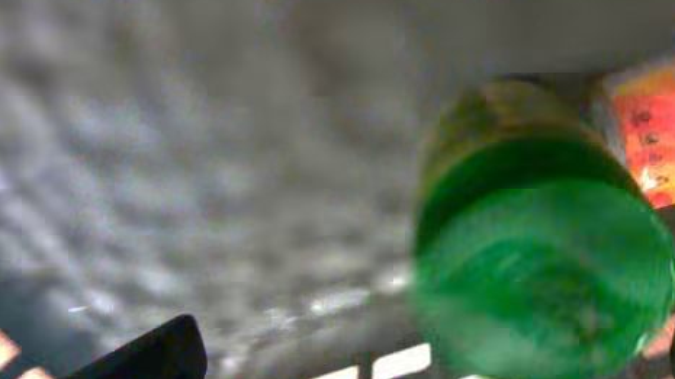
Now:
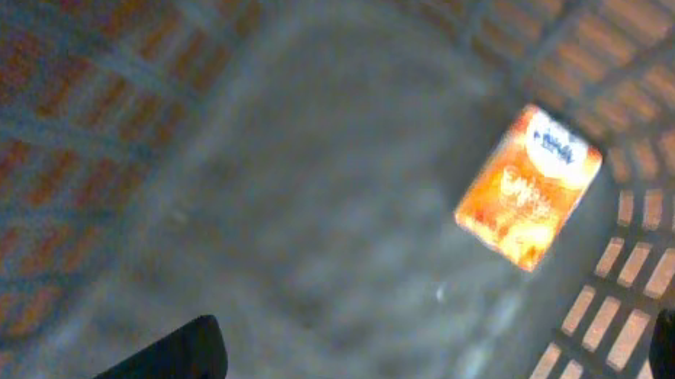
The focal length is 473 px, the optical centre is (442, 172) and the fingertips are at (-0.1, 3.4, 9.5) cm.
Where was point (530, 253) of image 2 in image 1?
[657, 195]
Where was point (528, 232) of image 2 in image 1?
out of view
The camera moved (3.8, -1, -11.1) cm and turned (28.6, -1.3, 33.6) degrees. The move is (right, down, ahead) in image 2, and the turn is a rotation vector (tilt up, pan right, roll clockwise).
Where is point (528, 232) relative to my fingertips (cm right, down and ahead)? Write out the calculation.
Same point in image 1: out of view, so can't triangulate
Depth by eye ≈ 25.9 cm
Right of the camera = (x − centre x) × depth ÷ focal length = (528 − 442) × 25.9 ÷ 473 = 4.7 cm
Down from the camera = (y − centre y) × depth ÷ focal length = (232 − 172) × 25.9 ÷ 473 = 3.3 cm
From the fingertips = (right, down, depth) − fingertips = (4.7, 3.3, 25.9) − (-0.1, 3.4, 9.5) = (4.8, -0.1, 16.4) cm
Is that point where the fingertips would close? no
